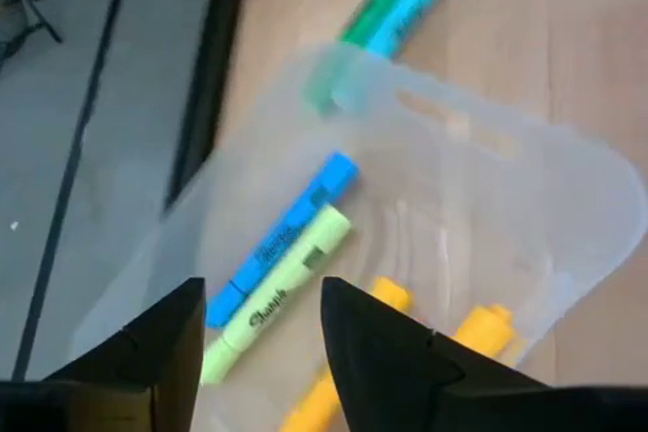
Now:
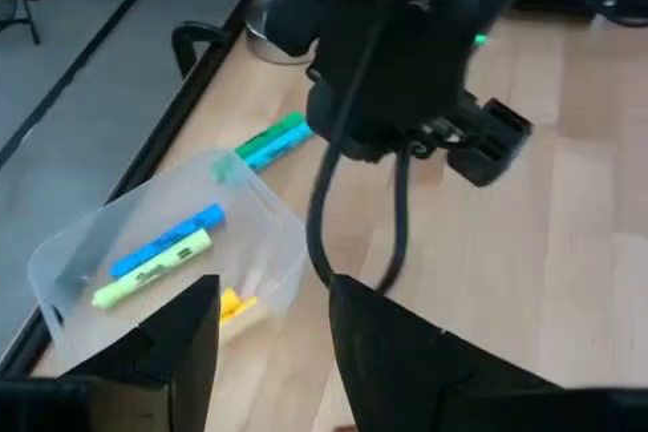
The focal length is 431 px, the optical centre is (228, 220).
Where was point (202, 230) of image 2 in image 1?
[328, 208]
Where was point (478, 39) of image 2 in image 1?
moved
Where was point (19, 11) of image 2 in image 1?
[30, 17]
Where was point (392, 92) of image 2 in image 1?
moved
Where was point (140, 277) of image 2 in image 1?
[256, 319]
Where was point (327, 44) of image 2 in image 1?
moved
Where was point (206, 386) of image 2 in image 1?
on the gripper
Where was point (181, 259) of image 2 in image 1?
[311, 271]
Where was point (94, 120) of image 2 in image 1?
[141, 95]
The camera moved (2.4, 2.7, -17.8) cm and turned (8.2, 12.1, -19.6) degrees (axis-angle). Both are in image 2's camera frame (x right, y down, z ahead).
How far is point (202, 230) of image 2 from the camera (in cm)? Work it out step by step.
Same point in image 1: (328, 208)
Lens distortion: small
Without the rotation = (328, 208) rotated by (-8.2, -12.1, 19.6) degrees = (225, 287)
Shift in y = 287 - 230 = 57 px
Pixels from centre = 287 - 220 = 67 px
Depth = (focal length · move down - pixels from centre · move ahead) / shift = (431 · 2.7 - 67 · (-17.8)) / 57 = (1163.7 - (-1192.6)) / 57 = 2356.3 / 57 = 41.3 cm
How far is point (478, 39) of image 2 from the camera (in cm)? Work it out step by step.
Same point in image 1: it moved, so can't triangulate
Depth ≈ 16.4 cm
